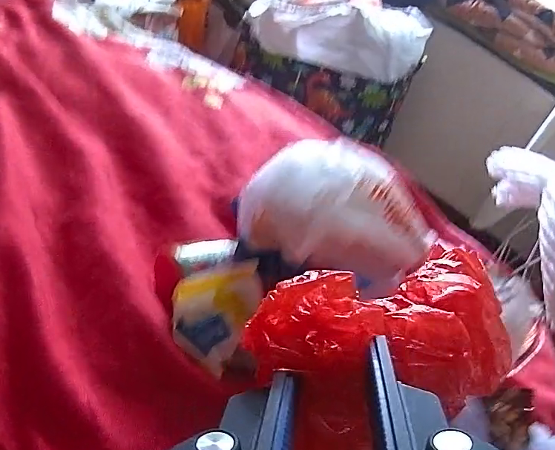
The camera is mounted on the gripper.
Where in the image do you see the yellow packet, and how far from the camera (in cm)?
[210, 308], 18 cm
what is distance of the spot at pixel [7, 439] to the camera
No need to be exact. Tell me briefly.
About 12 cm.
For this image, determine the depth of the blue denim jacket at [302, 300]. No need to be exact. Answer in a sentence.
I'd need a view that shows the blue denim jacket, and this one doesn't.
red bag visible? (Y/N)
Y.
